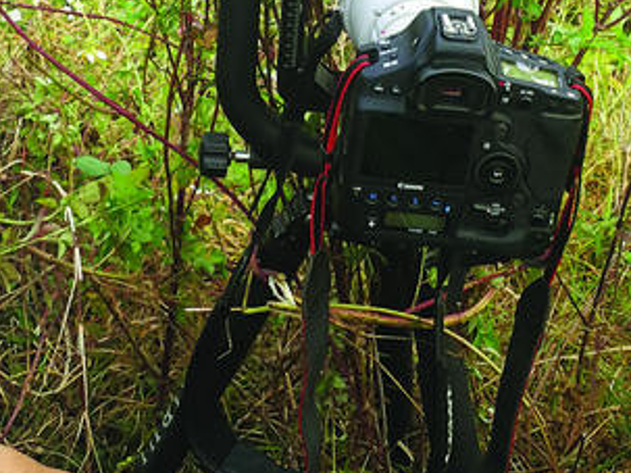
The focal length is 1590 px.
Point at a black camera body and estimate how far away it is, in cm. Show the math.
Pixel: (457, 144)
Edges: (332, 163), (586, 123)
Apparent size = sqrt((586 - 332)^2 + (163 - 123)^2) = 257 px
True size ≈ 15.1 cm
Distance = focal length * true size / apparent size = 1590 * 15.1 / 257 = 93.4 cm
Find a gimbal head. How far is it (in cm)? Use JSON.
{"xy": [244, 38], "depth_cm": 103.0}
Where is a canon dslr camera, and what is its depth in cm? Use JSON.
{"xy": [409, 36], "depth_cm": 91.7}
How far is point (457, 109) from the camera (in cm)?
89.8
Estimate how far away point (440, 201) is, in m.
0.952
